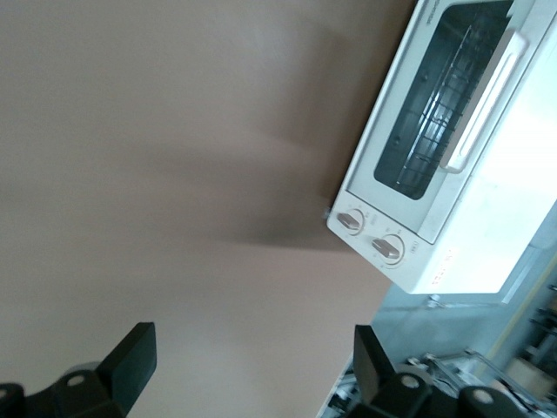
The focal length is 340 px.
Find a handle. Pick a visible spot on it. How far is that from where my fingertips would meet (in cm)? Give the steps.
Where the fingertips would meet: at (261, 324), depth ~ 15.5 cm
Handle: at (511, 47), depth ~ 30.4 cm
Forward = object depth - fingertip depth = 30.4 - 15.5 = 14.9 cm
Right of the fingertips ~ 21.9 cm
Down from the fingertips ~ -20.2 cm
Distance = sqrt(forward**2 + right**2 + down**2) = sqrt(14.9**2 + 21.9**2 + (-20.2)**2) = 33.3 cm
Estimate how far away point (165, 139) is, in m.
0.382
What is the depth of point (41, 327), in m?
0.405
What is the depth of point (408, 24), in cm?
43.8
